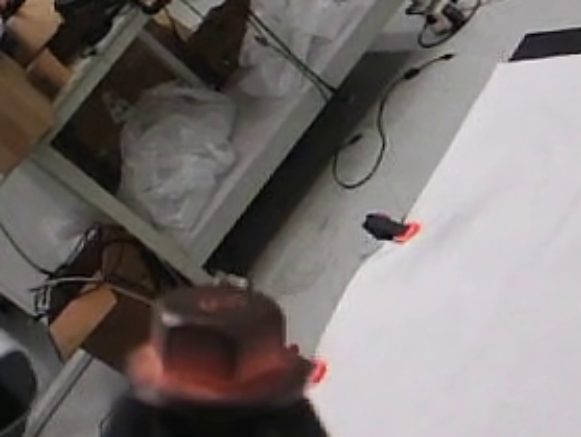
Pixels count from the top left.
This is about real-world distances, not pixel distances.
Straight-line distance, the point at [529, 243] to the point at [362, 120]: 2.2 m.
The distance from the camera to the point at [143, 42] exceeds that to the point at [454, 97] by 0.6 m.
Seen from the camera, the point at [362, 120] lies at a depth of 2.9 m.
